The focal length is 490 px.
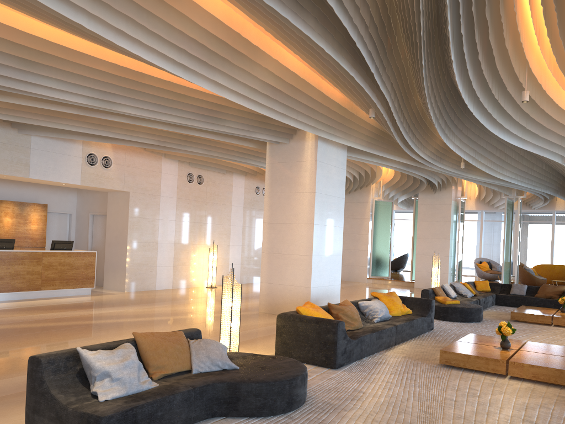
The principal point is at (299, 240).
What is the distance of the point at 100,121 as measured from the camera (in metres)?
9.76

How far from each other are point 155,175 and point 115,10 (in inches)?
343

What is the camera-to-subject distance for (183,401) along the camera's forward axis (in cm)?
375

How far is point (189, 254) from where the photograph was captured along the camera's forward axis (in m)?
14.5

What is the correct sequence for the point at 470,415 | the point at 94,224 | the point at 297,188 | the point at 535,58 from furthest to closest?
1. the point at 94,224
2. the point at 297,188
3. the point at 535,58
4. the point at 470,415

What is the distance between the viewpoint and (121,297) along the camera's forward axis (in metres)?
11.5

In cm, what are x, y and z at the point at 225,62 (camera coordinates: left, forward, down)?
(96, 635, -231)

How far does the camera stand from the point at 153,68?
24.3 feet

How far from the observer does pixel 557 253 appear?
22.6m

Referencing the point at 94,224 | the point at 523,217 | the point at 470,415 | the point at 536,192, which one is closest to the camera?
the point at 470,415

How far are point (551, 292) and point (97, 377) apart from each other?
41.5 feet

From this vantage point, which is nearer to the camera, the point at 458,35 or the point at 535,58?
the point at 458,35

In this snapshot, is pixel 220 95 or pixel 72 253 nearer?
pixel 220 95

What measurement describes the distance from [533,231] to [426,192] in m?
8.23

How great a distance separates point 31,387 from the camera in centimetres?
358

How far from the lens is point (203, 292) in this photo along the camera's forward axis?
43.9ft

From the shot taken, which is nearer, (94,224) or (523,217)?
(94,224)

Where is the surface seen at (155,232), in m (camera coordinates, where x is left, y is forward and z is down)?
(3.95, 13.41, -0.21)

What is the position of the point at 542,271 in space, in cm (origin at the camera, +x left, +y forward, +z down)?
(-994, 2004, 129)

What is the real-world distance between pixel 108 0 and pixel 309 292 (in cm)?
631

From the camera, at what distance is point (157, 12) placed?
16.4 ft

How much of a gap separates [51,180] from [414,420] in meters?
9.74

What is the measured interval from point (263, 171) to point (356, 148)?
6832 millimetres
